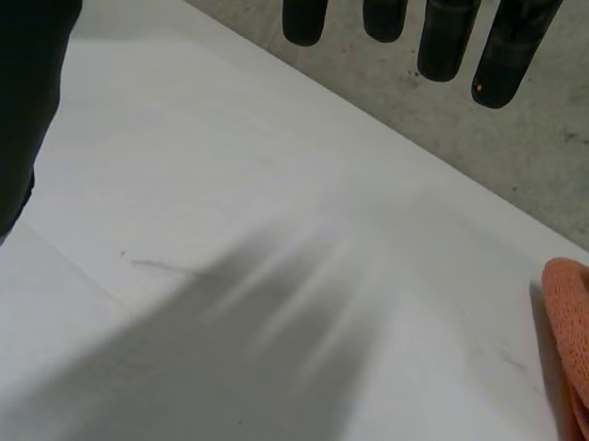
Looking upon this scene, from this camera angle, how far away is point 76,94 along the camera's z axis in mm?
325

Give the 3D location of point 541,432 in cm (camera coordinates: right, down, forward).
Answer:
(12.9, 11.1, 26.0)

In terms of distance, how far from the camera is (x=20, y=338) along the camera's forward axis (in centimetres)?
16.8

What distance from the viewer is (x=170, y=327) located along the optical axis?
0.667 feet

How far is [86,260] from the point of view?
0.212 m

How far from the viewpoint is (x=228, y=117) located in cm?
42.0

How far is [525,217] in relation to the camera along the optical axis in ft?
2.047

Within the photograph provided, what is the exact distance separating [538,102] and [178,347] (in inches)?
22.32

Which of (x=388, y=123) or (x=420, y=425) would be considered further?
(x=388, y=123)

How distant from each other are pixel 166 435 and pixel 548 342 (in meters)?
0.287

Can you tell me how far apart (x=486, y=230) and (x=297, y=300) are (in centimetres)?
30.8

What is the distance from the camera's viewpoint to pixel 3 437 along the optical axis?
140mm

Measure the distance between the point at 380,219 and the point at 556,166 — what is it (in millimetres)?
348

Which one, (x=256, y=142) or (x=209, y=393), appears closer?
(x=209, y=393)

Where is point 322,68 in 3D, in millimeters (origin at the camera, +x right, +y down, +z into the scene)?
(40, -215, 698)

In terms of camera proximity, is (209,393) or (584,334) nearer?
(209,393)

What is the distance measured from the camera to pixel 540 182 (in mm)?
630

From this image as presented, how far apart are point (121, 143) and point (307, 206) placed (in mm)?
131

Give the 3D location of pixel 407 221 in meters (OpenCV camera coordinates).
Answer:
(0.094, 0.001, 0.415)

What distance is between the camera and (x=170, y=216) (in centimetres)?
26.6

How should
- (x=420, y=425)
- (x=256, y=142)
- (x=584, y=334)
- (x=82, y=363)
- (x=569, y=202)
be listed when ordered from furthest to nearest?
(x=569, y=202), (x=256, y=142), (x=584, y=334), (x=420, y=425), (x=82, y=363)

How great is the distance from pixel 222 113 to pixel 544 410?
31.5 centimetres

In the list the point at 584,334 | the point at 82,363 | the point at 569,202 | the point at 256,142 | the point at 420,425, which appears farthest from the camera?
the point at 569,202
